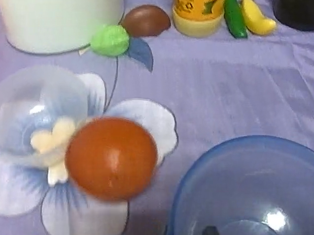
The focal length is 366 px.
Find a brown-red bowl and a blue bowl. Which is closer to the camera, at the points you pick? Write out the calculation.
Brown-red bowl: at (111, 158), depth ≈ 24.3 cm
Blue bowl: at (273, 203), depth ≈ 18.6 cm
Depths: 18.6 < 24.3
Closer: blue bowl
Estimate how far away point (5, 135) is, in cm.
29.5
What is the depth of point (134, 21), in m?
0.362
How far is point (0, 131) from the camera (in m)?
0.292
